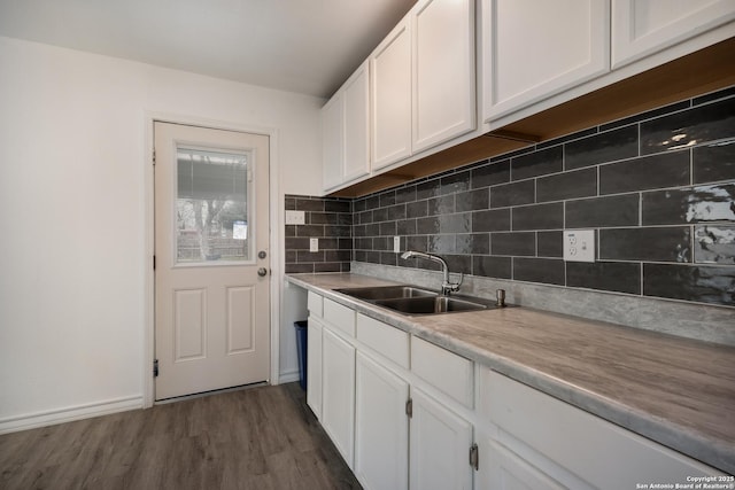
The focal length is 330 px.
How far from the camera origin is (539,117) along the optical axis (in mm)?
1089

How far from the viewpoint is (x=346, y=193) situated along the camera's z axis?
2748 millimetres

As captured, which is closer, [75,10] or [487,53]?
[487,53]

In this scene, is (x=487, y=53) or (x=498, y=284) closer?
(x=487, y=53)

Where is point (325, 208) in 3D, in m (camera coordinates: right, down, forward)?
(-0.37, -0.32, 2.91)

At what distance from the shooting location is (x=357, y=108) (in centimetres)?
212

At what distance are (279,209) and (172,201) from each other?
2.51 ft

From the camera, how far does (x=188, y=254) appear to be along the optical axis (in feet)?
8.20

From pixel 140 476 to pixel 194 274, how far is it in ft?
4.18

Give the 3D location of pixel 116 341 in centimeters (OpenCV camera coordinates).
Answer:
(-173, 67, 229)

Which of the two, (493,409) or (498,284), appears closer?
(493,409)

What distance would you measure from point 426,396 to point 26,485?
201 centimetres

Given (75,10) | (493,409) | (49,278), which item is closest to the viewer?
(493,409)

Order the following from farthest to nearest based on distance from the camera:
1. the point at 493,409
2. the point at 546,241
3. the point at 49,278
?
the point at 49,278
the point at 546,241
the point at 493,409

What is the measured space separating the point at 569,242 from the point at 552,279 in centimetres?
15

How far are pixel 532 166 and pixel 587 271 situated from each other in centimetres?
47

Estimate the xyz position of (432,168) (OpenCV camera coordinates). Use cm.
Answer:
(35, -42, 181)

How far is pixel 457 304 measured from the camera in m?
1.58

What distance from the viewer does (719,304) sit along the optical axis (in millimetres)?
855

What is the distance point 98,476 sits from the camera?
1.65m

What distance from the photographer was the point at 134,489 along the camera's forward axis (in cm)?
156

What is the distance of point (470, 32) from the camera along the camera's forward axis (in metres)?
1.22

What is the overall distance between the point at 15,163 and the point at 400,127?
7.78 ft
